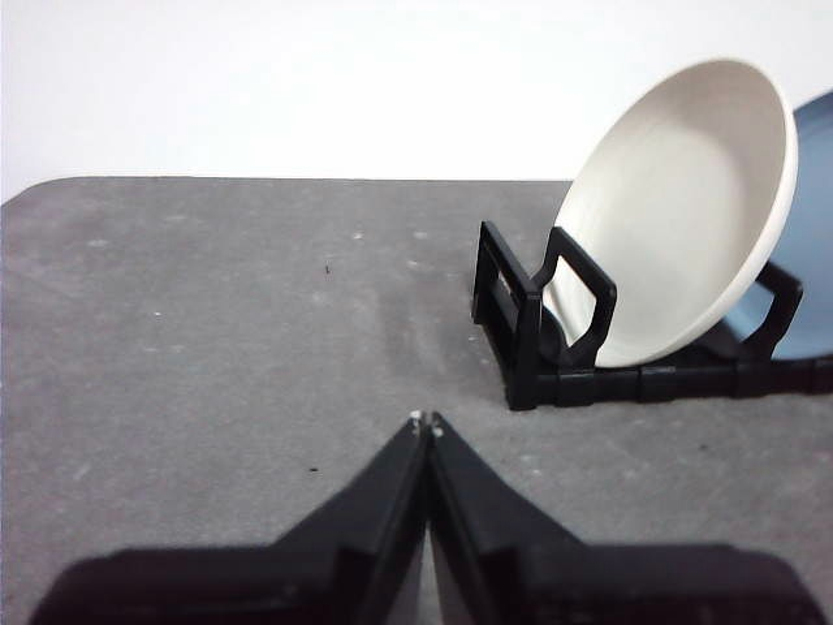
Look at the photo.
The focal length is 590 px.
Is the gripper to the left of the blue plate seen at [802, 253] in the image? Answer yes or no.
Yes.

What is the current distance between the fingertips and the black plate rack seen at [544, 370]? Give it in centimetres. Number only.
24

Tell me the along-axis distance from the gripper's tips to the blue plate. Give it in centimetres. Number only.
29

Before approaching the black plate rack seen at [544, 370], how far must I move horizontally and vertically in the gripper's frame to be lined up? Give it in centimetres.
right: 7 / down: 9

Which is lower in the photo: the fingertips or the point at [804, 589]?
The point at [804, 589].

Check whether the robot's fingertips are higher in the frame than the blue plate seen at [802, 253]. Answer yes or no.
No.

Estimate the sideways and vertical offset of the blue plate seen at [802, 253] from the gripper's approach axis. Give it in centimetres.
right: 26 / down: 3

